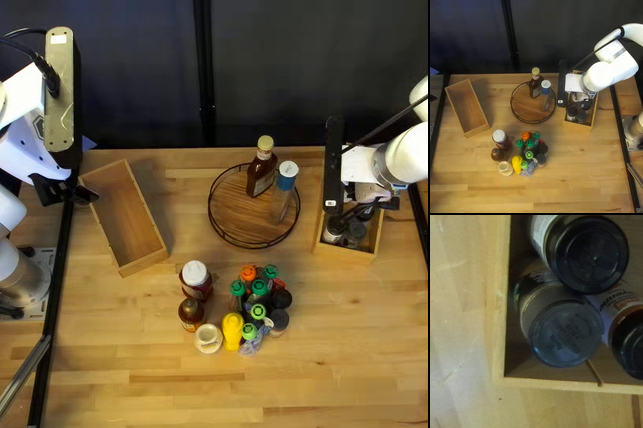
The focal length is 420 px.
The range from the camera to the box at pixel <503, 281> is 27.5 centimetres.
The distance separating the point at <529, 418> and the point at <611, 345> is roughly 16.1 centimetres.
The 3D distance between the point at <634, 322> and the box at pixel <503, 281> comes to 8.8 centimetres.
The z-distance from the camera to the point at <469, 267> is 33.4 centimetres.
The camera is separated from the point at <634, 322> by 25.2 centimetres.
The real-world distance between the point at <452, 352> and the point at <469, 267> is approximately 7.3 centimetres.
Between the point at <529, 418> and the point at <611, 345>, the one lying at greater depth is the point at <529, 418>.
